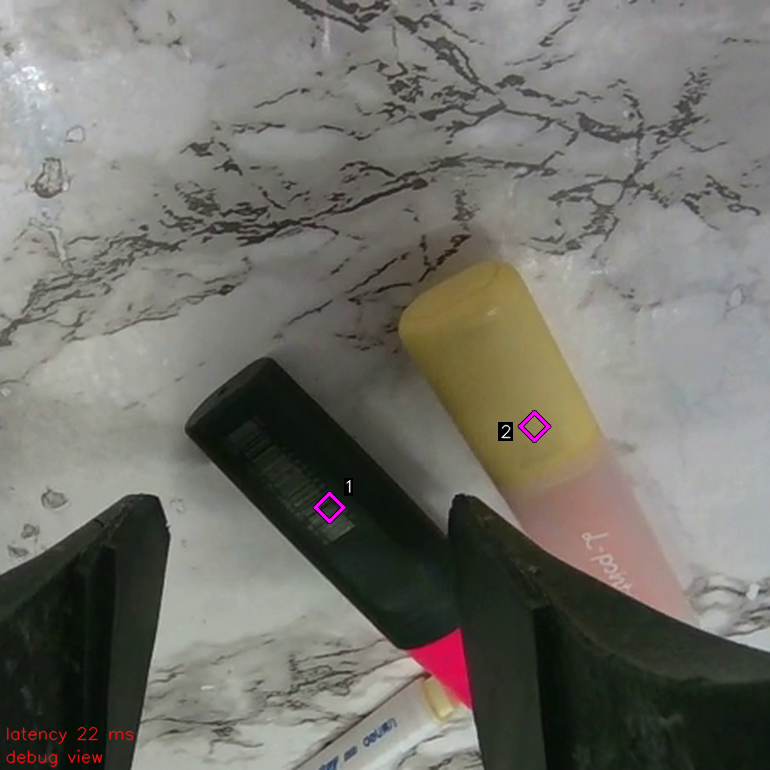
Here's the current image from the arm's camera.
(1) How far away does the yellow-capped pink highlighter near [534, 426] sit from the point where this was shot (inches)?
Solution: It's 5.5 in away.
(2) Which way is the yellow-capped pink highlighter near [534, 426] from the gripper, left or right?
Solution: Easy: right.
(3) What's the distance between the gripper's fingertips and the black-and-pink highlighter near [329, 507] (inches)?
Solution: Around 0.2 in to the black-and-pink highlighter near [329, 507].
